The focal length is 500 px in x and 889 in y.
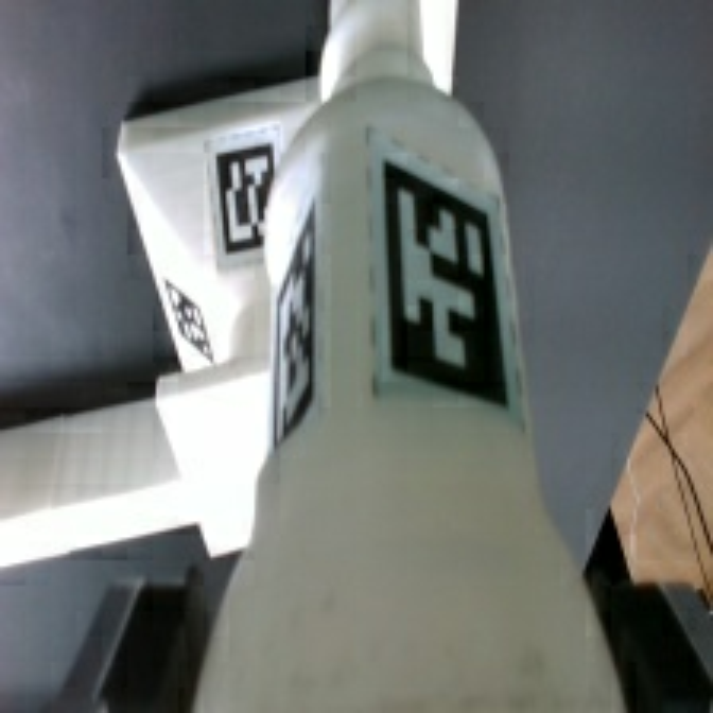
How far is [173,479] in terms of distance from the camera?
8.89 inches

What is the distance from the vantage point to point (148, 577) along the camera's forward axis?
31.5 centimetres

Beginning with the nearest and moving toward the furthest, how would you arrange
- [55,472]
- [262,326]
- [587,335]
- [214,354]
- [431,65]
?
1. [431,65]
2. [262,326]
3. [214,354]
4. [55,472]
5. [587,335]

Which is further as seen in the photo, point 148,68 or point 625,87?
point 625,87

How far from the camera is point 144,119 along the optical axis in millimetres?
179

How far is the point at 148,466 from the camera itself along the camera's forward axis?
0.750 ft

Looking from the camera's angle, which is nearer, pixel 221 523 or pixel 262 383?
pixel 262 383

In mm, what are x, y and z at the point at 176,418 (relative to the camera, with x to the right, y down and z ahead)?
(-58, 12, 159)

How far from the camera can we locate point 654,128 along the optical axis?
0.216 m

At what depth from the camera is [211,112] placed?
180 millimetres

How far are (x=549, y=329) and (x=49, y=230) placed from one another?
0.231 m

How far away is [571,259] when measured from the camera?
0.800ft

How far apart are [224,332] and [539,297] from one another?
154 millimetres

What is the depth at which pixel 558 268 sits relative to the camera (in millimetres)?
246

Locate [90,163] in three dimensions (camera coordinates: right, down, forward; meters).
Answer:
(-0.100, -0.039, 0.186)

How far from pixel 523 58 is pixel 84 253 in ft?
0.585

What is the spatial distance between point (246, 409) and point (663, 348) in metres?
0.240

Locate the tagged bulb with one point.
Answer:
(399, 447)
